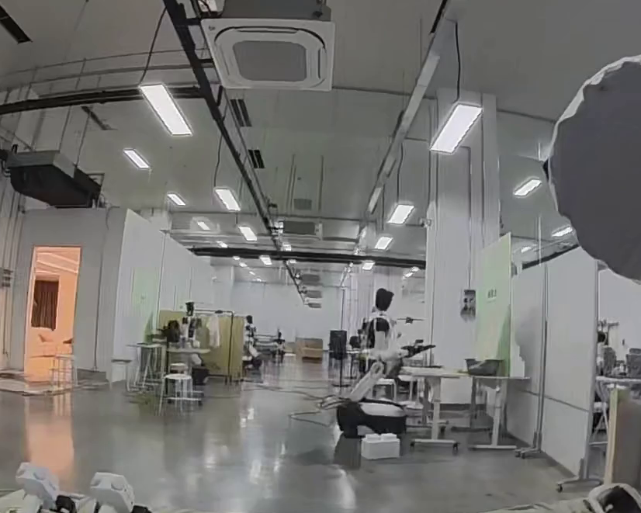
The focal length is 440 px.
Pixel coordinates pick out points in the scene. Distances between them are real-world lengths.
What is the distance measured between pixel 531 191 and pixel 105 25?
25.130ft

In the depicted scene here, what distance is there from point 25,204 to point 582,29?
9.370 m

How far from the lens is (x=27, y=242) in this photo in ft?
22.866

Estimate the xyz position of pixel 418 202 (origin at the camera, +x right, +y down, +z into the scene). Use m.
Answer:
(1.772, -1.018, 7.916)

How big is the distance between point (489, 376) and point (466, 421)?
1.479 metres

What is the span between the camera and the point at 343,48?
625.0cm

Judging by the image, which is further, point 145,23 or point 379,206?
point 379,206

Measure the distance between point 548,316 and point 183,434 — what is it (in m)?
3.723

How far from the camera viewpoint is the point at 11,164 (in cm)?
589.9

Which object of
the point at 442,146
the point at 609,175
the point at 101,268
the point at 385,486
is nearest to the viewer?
the point at 609,175

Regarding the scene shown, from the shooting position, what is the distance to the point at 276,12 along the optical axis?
3.152 meters

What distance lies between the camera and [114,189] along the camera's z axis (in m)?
7.871

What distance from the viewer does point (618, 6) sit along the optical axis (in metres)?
4.074

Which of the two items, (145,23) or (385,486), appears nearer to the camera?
(385,486)

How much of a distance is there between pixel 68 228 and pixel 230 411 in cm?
456.2

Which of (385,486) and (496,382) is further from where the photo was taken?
(496,382)

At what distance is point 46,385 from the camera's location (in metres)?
5.743

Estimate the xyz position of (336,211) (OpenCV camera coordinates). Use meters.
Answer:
(0.310, -0.914, 8.897)

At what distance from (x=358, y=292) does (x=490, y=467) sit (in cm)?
507.2

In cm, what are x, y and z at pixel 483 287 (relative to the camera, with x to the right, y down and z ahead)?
(185.2, 33.0, 479.5)

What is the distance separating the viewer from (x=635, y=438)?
1061 mm

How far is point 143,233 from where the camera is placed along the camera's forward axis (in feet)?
25.126

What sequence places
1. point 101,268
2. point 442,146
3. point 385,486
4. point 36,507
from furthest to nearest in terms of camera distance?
1. point 101,268
2. point 442,146
3. point 385,486
4. point 36,507
